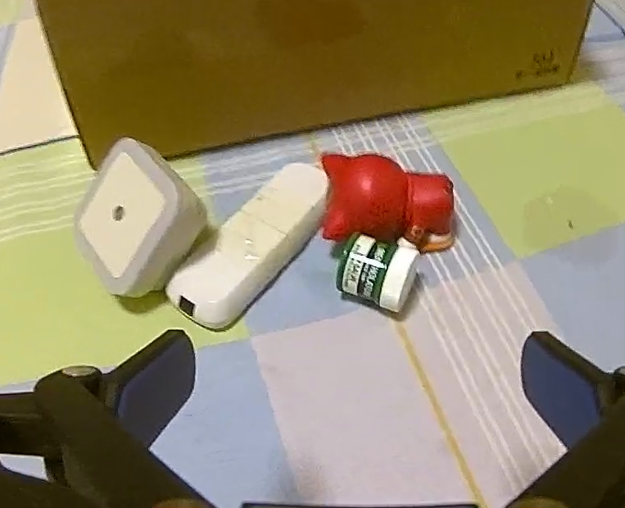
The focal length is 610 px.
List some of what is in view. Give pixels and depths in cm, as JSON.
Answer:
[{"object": "cardboard box", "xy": [319, 33], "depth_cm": 31.4}]

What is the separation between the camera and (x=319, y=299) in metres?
0.304

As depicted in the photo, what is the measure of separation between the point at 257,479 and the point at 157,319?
0.315 feet

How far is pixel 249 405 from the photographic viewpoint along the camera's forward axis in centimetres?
27.0

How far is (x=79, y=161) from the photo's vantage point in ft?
1.194

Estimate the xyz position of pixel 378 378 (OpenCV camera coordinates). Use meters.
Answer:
(0.030, 0.058, 0.276)

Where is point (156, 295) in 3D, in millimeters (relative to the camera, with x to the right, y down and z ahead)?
(-79, 22, 305)

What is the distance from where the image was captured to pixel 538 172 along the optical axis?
35.3 centimetres

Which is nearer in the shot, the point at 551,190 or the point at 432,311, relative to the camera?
the point at 432,311

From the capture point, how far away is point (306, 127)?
0.372 meters

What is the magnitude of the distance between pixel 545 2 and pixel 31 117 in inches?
13.81

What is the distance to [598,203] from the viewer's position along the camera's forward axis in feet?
1.105

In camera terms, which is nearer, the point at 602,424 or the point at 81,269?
the point at 602,424

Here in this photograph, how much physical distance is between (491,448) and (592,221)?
15.4cm

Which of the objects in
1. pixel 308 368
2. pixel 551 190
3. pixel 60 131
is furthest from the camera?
pixel 60 131

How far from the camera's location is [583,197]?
340 millimetres

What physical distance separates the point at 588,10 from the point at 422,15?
0.409 ft

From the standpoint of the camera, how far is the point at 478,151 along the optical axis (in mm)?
365
